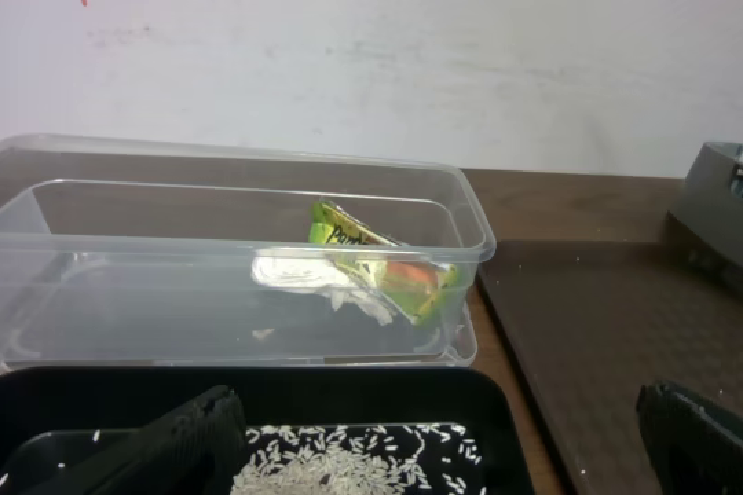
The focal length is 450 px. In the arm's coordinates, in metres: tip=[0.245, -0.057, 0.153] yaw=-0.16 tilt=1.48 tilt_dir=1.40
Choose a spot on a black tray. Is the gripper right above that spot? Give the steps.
Black tray: at (59, 403)
Going straight down, the gripper lands: below the picture
Gap right in the picture: about -0.178 m
Gap up in the picture: about 0.091 m
Picture right, in the arm's axes = (cos(yaw), sin(yaw)) = (cos(-0.16), sin(-0.16)) = (0.987, -0.159)
Picture up, in the arm's axes = (-sin(yaw), cos(yaw)) = (0.159, 0.987)
Move = gap right * picture right + gap up * picture up = -0.178 * (0.987, -0.159) + 0.091 * (0.159, 0.987) = (-0.161, 0.118) m
Goal = tip + move = (0.245, -0.057) + (-0.161, 0.118) = (0.084, 0.061) m
Distance to move = sqrt((-0.161)^2 + 0.118^2) = 0.200 m
Lined up (within 0.02 m)? 0.200 >= 0.02, so no
